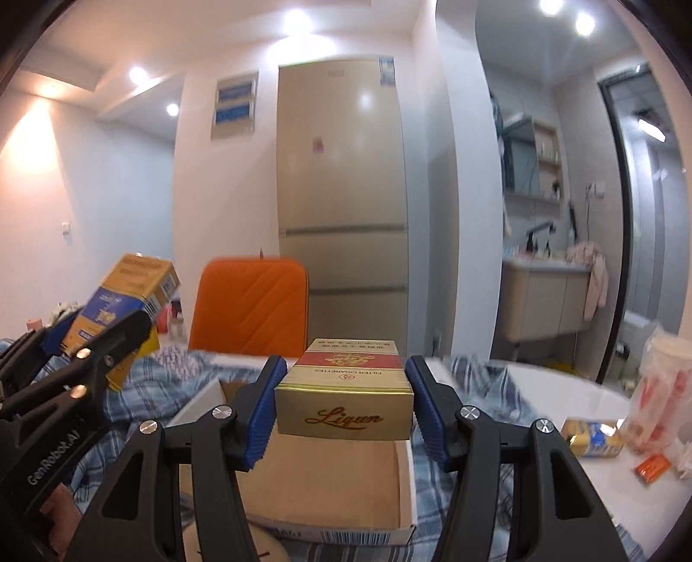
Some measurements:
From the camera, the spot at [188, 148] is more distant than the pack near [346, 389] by 1.32 m.
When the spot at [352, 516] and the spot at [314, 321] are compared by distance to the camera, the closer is the spot at [352, 516].
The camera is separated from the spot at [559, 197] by 1.39 m.
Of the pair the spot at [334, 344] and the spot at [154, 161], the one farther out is the spot at [154, 161].
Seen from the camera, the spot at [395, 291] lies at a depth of 1.09 m.
